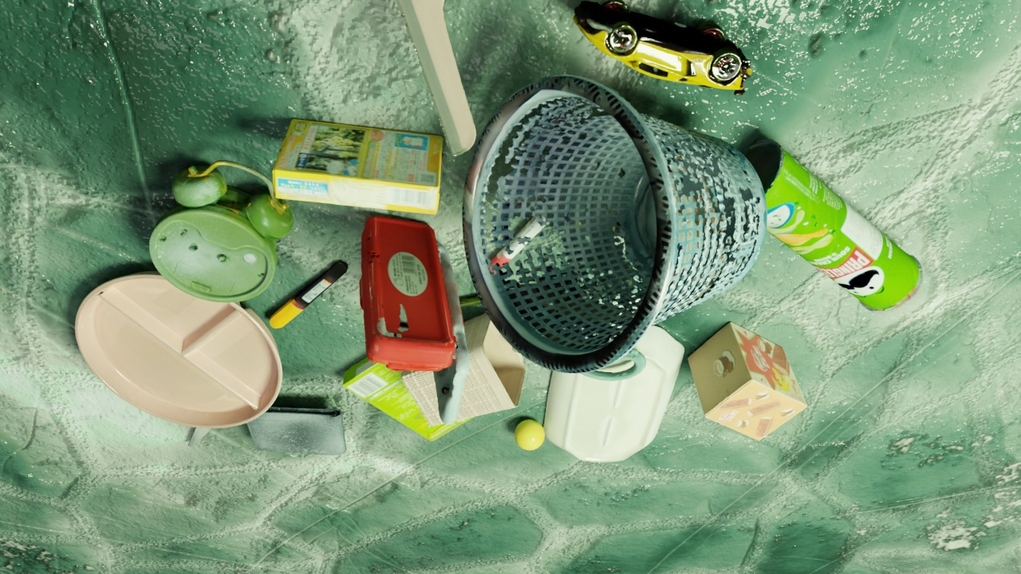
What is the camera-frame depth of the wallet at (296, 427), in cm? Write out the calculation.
Opposite edges: (248, 429), (344, 432)
Actual span across the view ≈ 12.3 cm
Apparent span = √((344 − 248)² + (432 − 429)²) = 96 px
Focal length ≈ 730 px
Depth = focal length × actual span / apparent span = 730 × 12.3 / 96 = 93.5 cm
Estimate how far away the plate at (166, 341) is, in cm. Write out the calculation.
Opposite edges: (76, 313), (279, 390)
Actual span across the view ≈ 24.7 cm
Apparent span = √((279 − 76)² + (390 − 313)²) = 217 px
Depth = focal length × actual span / apparent span = 730 × 24.7 / 217 = 83.1 cm
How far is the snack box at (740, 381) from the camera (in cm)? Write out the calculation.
Opposite edges: (711, 336), (776, 428)
Actual span across the view ≈ 13.5 cm
Apparent span = √((776 − 711)² + (428 − 336)²) = 113 px
Depth = focal length × actual span / apparent span = 730 × 13.5 / 113 = 87.2 cm
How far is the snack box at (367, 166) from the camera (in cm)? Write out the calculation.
Opposite edges: (277, 157), (441, 175)
Actual span across the view ≈ 14.6 cm
Apparent span = √((441 − 277)² + (175 − 157)²) = 165 px
Depth = focal length × actual span / apparent span = 730 × 14.6 / 165 = 64.6 cm
